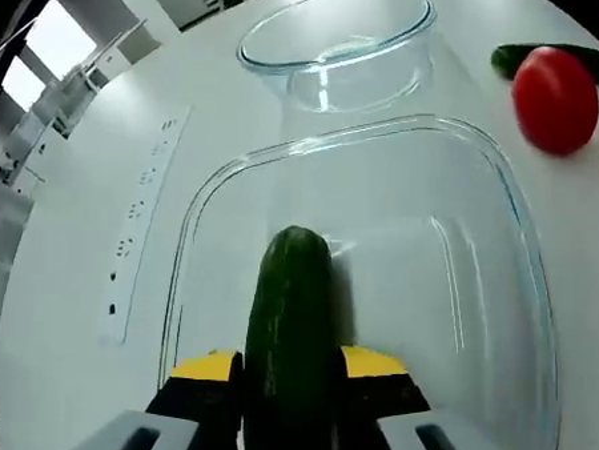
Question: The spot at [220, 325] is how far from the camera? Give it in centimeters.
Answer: approx. 16.2 centimeters

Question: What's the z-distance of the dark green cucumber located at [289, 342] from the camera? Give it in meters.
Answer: approx. 0.097 meters

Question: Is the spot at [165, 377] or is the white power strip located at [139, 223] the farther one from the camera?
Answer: the white power strip located at [139, 223]

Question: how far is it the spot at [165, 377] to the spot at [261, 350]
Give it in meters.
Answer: approx. 0.112 meters

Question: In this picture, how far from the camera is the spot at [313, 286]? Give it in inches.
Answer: approx. 4.3 inches

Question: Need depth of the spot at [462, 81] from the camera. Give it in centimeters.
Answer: approx. 17.9 centimeters

